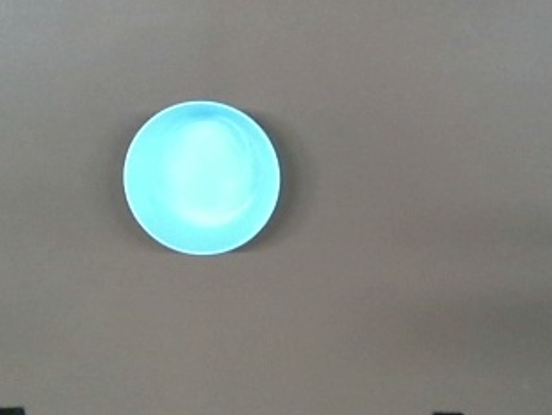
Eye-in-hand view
### Along the viewing direction, how far away is the spot at pixel (205, 56) (centimetres)? Round it.
55cm

### From where this photo was taken, how far away is the spot at pixel (191, 212) (centimetres)? Round it.
57cm

### what is distance of the spot at pixel (73, 0) to the camera
In centimetres, please. Round it.
55cm

### depth of the spot at pixel (218, 98)
In centimetres, please. Round it.
56cm

### Please tell me the depth of the spot at pixel (460, 9) as seen from the camera. In centimetres, please. Round it.
54cm

